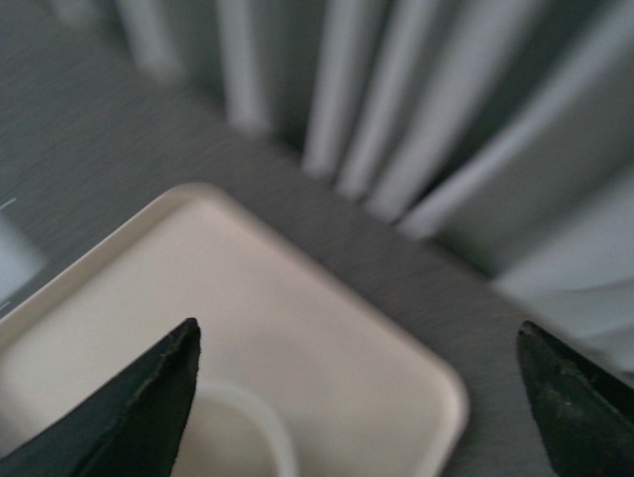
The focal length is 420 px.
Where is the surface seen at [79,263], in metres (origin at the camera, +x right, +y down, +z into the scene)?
(-0.189, 0.020, 0.334)

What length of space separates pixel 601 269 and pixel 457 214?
0.112 metres

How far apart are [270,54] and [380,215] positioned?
0.178 m

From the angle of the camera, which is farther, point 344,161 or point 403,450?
point 344,161

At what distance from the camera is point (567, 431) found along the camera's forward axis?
8.1 centimetres

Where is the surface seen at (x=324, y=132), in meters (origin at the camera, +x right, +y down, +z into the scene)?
(0.007, -0.093, 0.366)

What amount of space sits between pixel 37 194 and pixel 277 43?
0.839 feet

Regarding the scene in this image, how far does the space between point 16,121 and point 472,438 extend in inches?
20.24

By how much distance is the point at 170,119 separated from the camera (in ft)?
1.498

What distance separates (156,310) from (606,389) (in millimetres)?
317

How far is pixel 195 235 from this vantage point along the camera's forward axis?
1.231 ft

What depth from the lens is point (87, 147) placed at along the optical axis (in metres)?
0.420

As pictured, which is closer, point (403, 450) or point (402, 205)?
point (403, 450)

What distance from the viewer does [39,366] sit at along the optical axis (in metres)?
0.299

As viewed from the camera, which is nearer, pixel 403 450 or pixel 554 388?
pixel 554 388

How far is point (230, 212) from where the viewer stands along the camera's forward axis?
0.386 m

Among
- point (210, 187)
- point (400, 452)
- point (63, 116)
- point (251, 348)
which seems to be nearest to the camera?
point (400, 452)

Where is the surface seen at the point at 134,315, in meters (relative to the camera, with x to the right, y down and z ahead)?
(-0.143, 0.060, 0.328)

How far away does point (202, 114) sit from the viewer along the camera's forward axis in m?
0.467

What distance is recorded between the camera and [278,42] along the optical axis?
363mm

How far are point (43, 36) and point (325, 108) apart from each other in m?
0.405

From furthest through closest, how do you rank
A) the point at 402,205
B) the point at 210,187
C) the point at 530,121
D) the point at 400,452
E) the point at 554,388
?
the point at 210,187 > the point at 402,205 > the point at 400,452 > the point at 530,121 > the point at 554,388

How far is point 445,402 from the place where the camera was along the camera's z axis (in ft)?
1.034
